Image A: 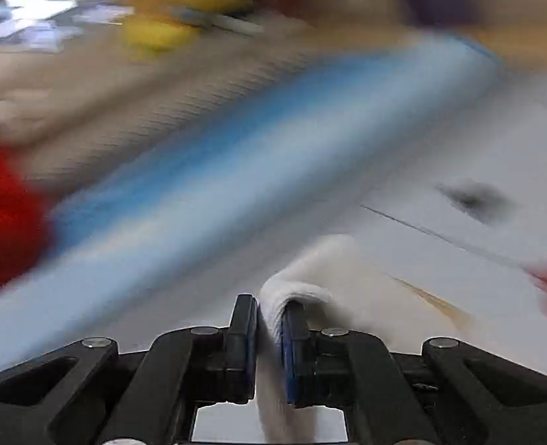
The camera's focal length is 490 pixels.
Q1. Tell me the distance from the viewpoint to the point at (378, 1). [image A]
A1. 1281 mm

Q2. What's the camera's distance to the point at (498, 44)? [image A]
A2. 820 mm

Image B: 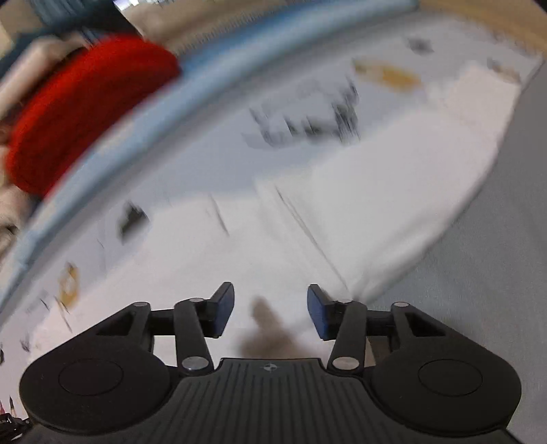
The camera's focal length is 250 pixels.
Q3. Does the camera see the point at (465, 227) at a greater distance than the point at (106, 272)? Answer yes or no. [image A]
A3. no

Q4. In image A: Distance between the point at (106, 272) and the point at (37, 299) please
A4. 104 mm

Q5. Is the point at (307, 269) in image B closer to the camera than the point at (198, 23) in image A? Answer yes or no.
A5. yes

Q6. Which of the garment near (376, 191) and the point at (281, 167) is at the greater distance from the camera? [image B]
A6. the point at (281, 167)

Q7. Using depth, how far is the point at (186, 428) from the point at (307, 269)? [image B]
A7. 193 mm

